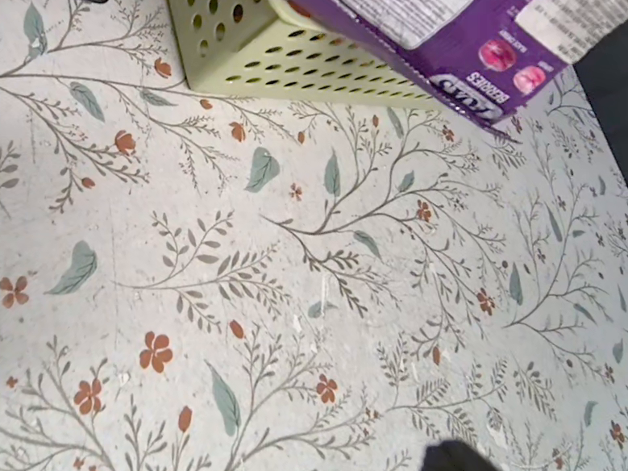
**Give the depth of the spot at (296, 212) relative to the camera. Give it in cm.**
32.7 cm

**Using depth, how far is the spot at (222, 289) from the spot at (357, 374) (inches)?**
3.8 in

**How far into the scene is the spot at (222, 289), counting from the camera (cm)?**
27.4 cm

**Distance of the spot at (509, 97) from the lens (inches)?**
11.0 in

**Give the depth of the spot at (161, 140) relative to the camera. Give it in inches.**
10.5 in

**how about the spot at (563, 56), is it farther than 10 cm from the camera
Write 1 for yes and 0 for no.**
1

